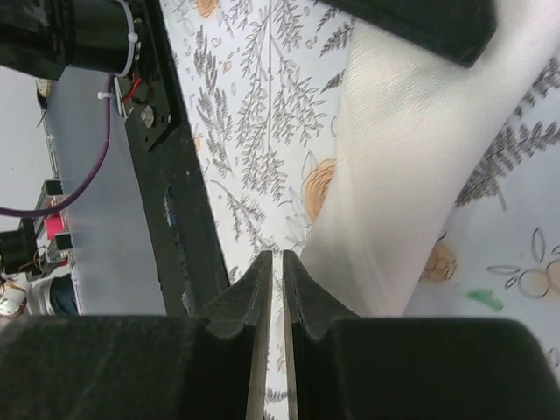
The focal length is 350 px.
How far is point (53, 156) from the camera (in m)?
0.689
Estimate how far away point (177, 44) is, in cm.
27.5
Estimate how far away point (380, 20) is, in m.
0.089
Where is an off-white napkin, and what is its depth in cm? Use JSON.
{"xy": [381, 199], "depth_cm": 11.2}
